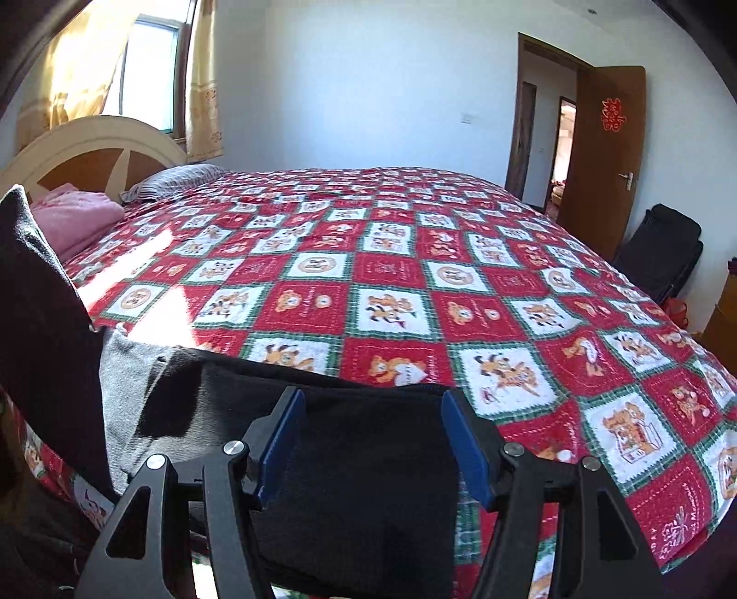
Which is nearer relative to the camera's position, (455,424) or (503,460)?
(503,460)

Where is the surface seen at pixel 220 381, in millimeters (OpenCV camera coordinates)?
(-118, 50, 195)

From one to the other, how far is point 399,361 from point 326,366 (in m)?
0.06

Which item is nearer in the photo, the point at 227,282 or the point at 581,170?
the point at 227,282

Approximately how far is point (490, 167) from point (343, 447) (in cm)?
254.6

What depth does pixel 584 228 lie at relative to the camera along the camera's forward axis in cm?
197.5

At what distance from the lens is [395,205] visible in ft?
2.10

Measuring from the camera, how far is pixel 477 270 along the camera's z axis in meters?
0.40

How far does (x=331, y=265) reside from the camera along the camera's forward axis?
382 mm

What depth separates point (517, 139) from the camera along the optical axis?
186.9cm

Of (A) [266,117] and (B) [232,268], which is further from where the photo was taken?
(A) [266,117]

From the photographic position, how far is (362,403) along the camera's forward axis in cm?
18.8

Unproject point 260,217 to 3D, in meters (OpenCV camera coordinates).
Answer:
(-0.265, -0.238, 0.608)

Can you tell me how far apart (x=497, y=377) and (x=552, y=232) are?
62.0cm

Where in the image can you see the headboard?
(91, 148)

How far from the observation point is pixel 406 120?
6.118 feet

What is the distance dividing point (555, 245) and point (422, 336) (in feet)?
1.60

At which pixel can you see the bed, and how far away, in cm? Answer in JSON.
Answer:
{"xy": [391, 258], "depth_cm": 41.0}

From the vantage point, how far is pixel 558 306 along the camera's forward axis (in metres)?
0.32
